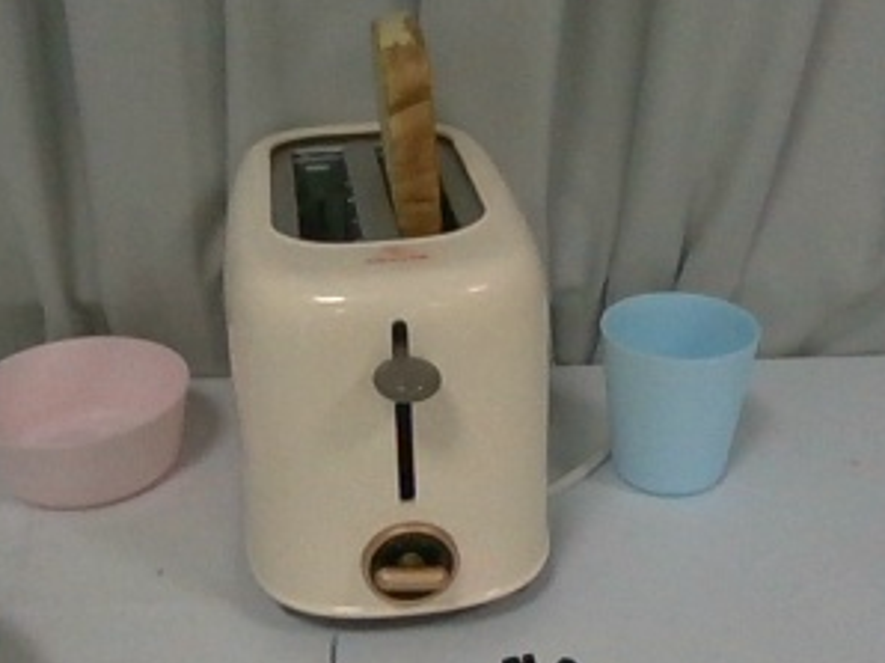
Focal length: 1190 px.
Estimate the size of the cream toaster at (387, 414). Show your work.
True size ≈ 19.4 cm
Opposite edges: (387, 185), (387, 616)
Size in the image = 616 − 185 = 431 px
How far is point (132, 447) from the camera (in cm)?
60.0
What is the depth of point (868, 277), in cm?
68.3
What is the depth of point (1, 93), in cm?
60.4
